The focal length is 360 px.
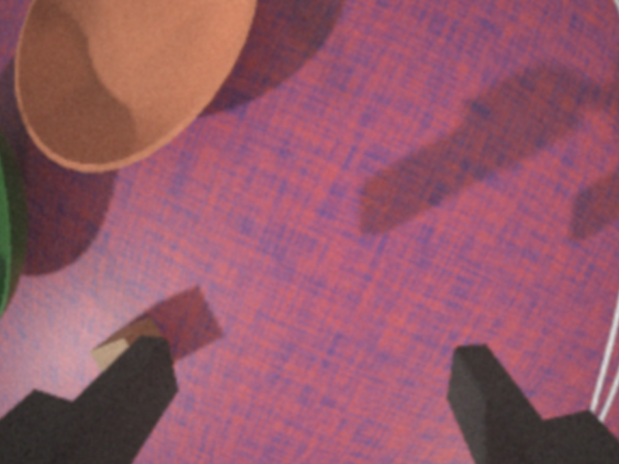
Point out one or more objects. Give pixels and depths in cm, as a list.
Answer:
- bowl (134,31): 15.3 cm

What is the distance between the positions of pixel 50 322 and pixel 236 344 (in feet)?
0.435

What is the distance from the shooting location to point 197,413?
189 millimetres

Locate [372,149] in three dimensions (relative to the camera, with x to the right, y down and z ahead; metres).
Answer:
(0.027, -0.036, 0.155)

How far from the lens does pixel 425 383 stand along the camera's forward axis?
0.171 m

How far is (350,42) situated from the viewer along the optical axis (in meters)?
0.148

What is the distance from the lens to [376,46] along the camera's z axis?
147 mm

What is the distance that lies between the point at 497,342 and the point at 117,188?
0.690 ft

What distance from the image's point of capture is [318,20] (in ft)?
0.483

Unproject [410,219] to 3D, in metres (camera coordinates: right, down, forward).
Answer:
(0.045, -0.006, 0.158)

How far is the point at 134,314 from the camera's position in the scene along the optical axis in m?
0.182

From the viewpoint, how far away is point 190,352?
18.2 centimetres

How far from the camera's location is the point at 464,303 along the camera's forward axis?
162 mm

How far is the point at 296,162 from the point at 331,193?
0.80 inches
